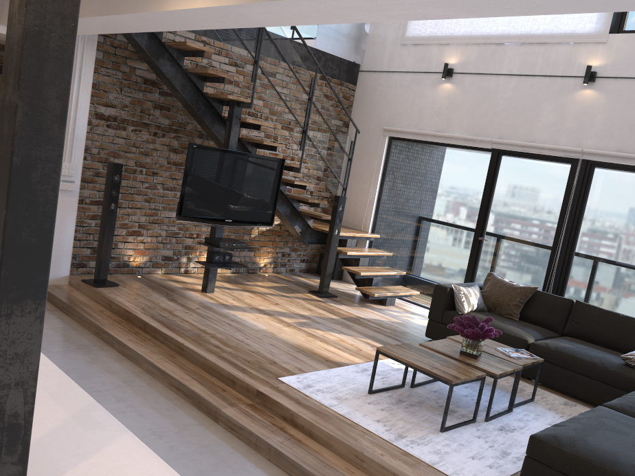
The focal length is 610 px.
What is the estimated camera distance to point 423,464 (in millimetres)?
3386

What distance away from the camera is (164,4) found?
340 cm

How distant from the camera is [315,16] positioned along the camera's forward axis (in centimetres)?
289

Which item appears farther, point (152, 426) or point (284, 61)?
point (284, 61)

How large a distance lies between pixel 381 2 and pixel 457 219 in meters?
5.12

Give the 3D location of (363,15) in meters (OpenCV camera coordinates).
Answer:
(0.21, -0.98, 2.71)

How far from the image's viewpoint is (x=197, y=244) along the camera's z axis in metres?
7.16

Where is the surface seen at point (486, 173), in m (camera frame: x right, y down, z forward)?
(1.96, -0.75, 7.06)

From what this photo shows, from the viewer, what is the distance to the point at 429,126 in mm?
7572

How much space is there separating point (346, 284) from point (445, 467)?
4.91 meters

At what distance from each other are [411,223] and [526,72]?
2.24 meters

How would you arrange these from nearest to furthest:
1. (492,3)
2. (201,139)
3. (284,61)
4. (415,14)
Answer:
(492,3) → (415,14) → (284,61) → (201,139)

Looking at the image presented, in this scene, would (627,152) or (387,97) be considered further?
(387,97)

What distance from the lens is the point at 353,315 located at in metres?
6.55

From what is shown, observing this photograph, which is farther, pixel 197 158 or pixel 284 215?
pixel 284 215

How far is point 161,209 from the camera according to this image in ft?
22.1

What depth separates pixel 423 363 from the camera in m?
4.07

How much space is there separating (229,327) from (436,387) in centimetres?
185

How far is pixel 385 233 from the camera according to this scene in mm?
8074

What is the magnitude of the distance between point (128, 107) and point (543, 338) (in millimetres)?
4632

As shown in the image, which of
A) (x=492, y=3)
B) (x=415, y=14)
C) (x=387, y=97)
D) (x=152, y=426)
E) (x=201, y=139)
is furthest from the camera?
(x=387, y=97)

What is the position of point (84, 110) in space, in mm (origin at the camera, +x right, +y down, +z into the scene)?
(-2253, -1227, 5934)

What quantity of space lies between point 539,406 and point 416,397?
3.44 ft
